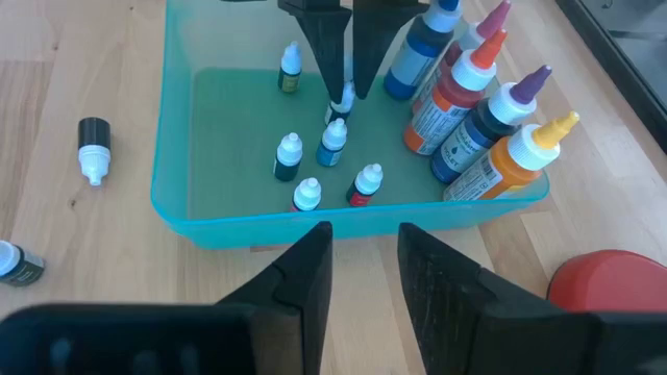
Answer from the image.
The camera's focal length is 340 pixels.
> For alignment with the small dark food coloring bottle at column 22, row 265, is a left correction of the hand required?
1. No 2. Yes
2
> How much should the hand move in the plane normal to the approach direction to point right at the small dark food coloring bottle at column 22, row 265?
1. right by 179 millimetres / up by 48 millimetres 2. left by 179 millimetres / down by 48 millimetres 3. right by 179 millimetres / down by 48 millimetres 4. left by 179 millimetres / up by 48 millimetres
2
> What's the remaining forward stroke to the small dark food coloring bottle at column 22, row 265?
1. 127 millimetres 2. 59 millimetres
2
